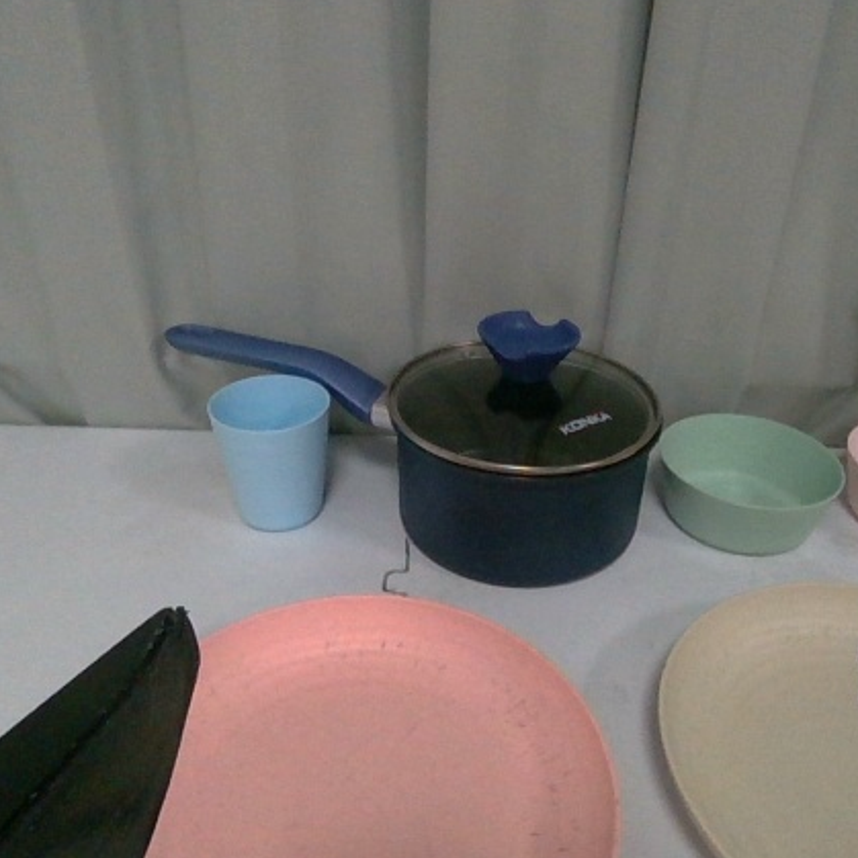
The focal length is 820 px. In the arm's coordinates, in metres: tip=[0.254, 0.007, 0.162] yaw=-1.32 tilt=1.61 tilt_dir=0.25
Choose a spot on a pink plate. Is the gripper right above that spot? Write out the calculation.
Pink plate: at (377, 770)
Spot straight below the gripper: below the image
Offset right in the image ≈ -0.029 m
Offset up in the image ≈ 0.187 m
Image right, in the arm's axes = (cos(yaw), sin(yaw)) = (cos(-1.32), sin(-1.32)) = (0.248, -0.969)
Image up, in the arm's axes = (-sin(yaw), cos(yaw)) = (0.969, 0.248)
Move = offset right × image right + offset up × image up = -0.029 × (0.248, -0.969) + 0.187 × (0.969, 0.248) = (0.174, 0.074) m
Target = tip + move = (0.254, 0.007) + (0.174, 0.074) = (0.428, 0.081) m
Length of the move = √(0.174² + 0.074²) = 0.189 m
Lined up (within 0.02 m)? 0.189 ≥ 0.02, so no
